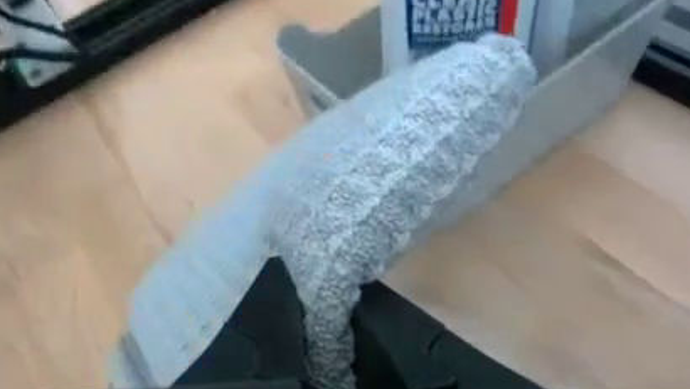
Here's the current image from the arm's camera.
Between the point at (278, 271) and the bottle bin at pixel (573, 69), which is further from where the shot was taken?
The bottle bin at pixel (573, 69) is deeper.
Distance of the point at (24, 327) from the lens? Roughly is fine.
Roughly 12 in from the viewpoint.
camera to the point at (295, 295) distance pls
Roughly is fine.
3 in, roughly.
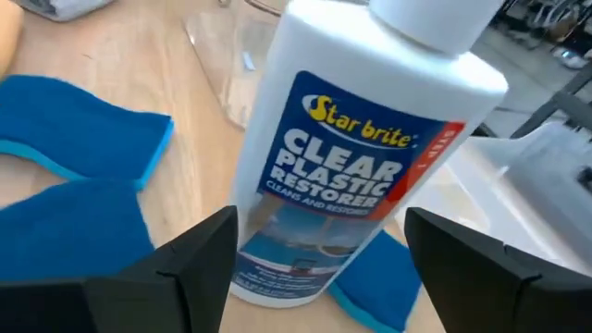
Between the bottle at pixel (356, 176) and the point at (541, 132), which is further from where the shot was taken?
The point at (541, 132) is deeper.
Distance of the point at (348, 143) from the lens? Roughly is fine.
Roughly 4 in from the viewpoint.
camera to the point at (52, 269) distance pls
Roughly is fine.
6 in, roughly.
